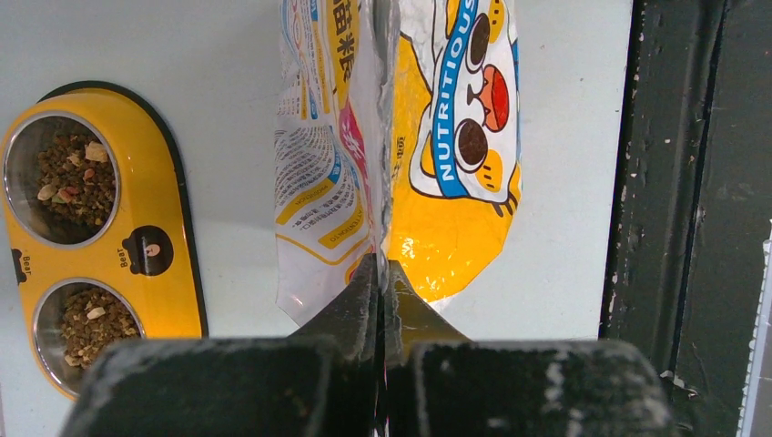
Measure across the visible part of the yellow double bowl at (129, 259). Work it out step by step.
Real size ≈ 18.7 cm
Opposite edges: (12, 253), (189, 220)
Apparent size = √((189 - 12)² + (253 - 220)²) = 180 px
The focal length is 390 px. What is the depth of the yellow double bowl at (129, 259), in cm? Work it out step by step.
Distance from the camera = focal length × real size / apparent size = 390 × 18.7 / 180 = 40.5 cm
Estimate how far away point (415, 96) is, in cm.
15.2
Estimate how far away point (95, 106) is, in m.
0.390
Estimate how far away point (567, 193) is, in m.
0.357
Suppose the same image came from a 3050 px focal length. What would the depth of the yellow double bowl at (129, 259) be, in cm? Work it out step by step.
Distance from the camera = focal length × real size / apparent size = 3050 × 18.7 / 180 = 316.9 cm
